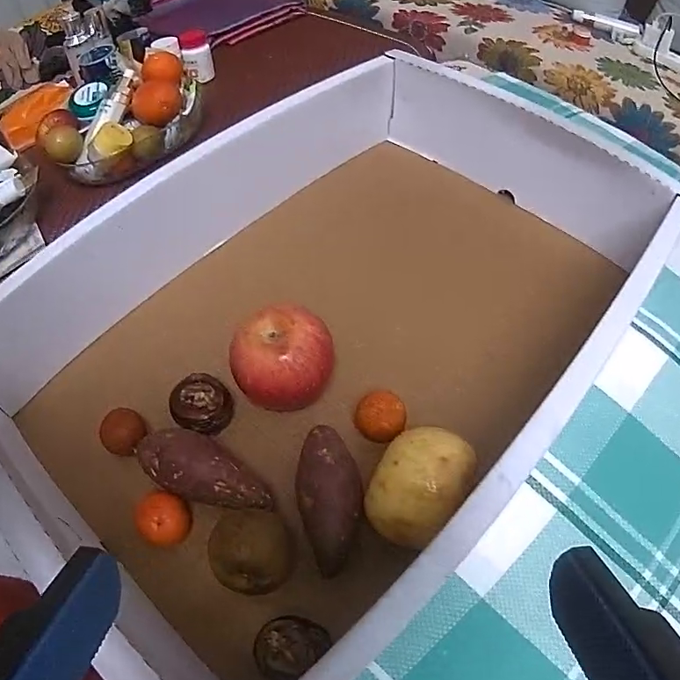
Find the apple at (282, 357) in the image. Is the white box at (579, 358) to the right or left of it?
right
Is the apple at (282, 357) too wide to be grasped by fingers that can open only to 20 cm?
no
